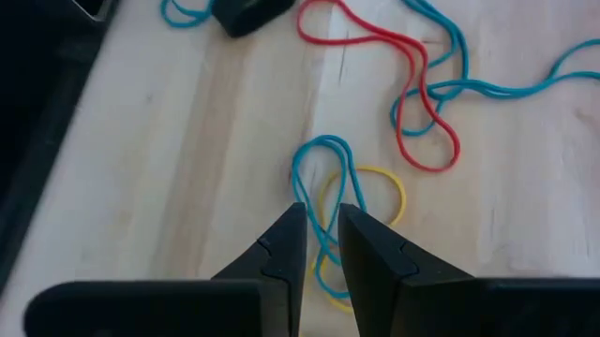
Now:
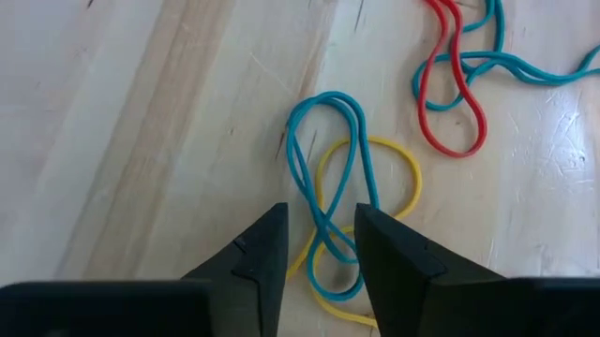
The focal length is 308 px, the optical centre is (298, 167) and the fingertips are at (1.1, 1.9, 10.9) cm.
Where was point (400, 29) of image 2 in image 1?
[376, 74]
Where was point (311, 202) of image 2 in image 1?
[314, 222]
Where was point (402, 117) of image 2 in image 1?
[384, 147]
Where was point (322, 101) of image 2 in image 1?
[318, 143]
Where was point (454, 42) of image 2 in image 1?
[421, 78]
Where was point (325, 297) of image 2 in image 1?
[333, 296]
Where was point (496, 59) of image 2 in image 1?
[463, 85]
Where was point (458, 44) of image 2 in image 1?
[425, 80]
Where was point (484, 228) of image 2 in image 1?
[467, 231]
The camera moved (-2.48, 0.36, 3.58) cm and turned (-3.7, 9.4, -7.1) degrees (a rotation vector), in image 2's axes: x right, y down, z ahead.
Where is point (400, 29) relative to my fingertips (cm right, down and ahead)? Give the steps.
Same point in image 1: (376, 74)
Lens distortion: small
Corrected for the turn = (376, 74) rotated by (3.7, -9.4, 7.1) degrees = (337, 62)
Parallax in x = 337 - 400 = -63 px
Pixels from centre = 337 - 298 = 39 px
Depth = (focal length * move right - pixels from centre * move ahead) / parallax = (308 * (-2.48) - 39 * 3.58) / (-63) = (-763.84 - 139.62) / (-63) = -903.46 / (-63) = 14.3 cm
Right of the camera = (x - centre x) * depth / focal length = (400 - 298) * 14.3 / 308 = 4.7 cm
Down from the camera = (y - centre y) * depth / focal length = (29 - 167) * 14.3 / 308 = -6.4 cm
Offset = (right, down, depth) - fingertips = (4.7, -6.4, 14.3) - (1.1, 1.9, 10.9) = (3.6, -8.3, 3.4) cm
Would closing now pinch that exact spot? no
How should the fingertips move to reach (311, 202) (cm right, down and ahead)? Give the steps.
Same point in image 1: (314, 222)
Lens distortion: small
Corrected for the turn = (314, 222) rotated by (3.7, -9.4, 7.1) degrees = (258, 200)
Parallax in x = 258 - 311 = -53 px
Pixels from centre = 258 - 298 = -40 px
Depth = (focal length * move right - pixels from centre * move ahead) / parallax = (308 * (-2.48) - (-40) * 3.58) / (-53) = (-763.84 - (-143.2)) / (-53) = -620.64 / (-53) = 11.7 cm
Right of the camera = (x - centre x) * depth / focal length = (311 - 298) * 11.7 / 308 = 0.5 cm
Down from the camera = (y - centre y) * depth / focal length = (202 - 167) * 11.7 / 308 = 1.3 cm
Offset = (right, down, depth) - fingertips = (0.5, 1.3, 11.7) - (1.1, 1.9, 10.9) = (-0.6, -0.6, 0.8) cm
Would closing now pinch that exact spot? maybe
